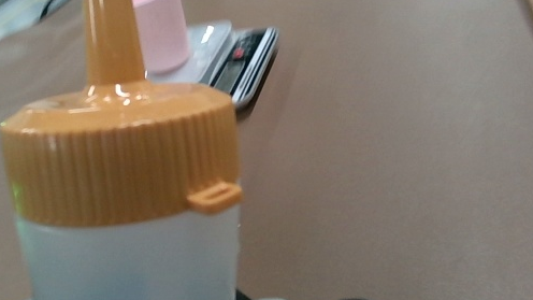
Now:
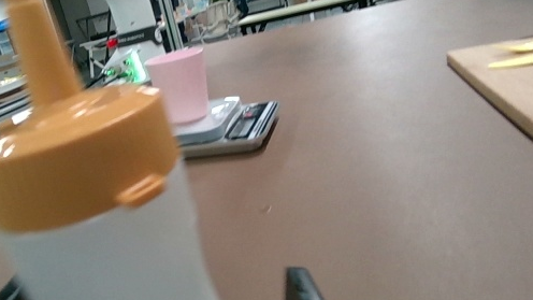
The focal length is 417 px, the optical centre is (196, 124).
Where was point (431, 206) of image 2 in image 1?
[430, 257]
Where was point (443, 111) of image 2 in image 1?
[482, 63]
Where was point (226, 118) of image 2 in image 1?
[211, 63]
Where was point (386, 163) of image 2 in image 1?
[390, 161]
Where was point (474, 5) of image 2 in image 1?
out of view
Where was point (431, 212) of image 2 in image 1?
[428, 269]
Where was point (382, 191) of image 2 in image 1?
[375, 216]
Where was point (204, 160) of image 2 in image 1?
hidden
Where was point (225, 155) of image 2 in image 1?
hidden
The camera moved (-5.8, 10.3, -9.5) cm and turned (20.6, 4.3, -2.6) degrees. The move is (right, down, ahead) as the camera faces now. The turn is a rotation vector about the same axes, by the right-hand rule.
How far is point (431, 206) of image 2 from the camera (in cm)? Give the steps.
Match in image 1: (430, 257)
Lens distortion: small
Corrected for the turn = (430, 257) rotated by (-20.6, -4.3, 2.6) degrees = (423, 455)
Shift in y = 455 - 206 = 249 px
Pixels from centre = 455 - 124 = 331 px
Depth = (focal length * move down - pixels from centre * move ahead) / shift = (417 * 10.3 - 331 * (-9.5)) / 249 = (4295.1 - (-3144.5)) / 249 = 7439.6 / 249 = 29.9 cm
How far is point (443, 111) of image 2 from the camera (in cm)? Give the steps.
Match in image 1: (482, 63)
Lens distortion: small
Corrected for the turn = (482, 63) rotated by (-20.6, -4.3, 2.6) degrees = (442, 226)
Shift in y = 226 - 111 = 115 px
Pixels from centre = 226 - 124 = 102 px
Depth = (focal length * move down - pixels from centre * move ahead) / shift = (417 * 10.3 - 102 * (-9.5)) / 115 = (4295.1 - (-969)) / 115 = 5264.1 / 115 = 45.8 cm
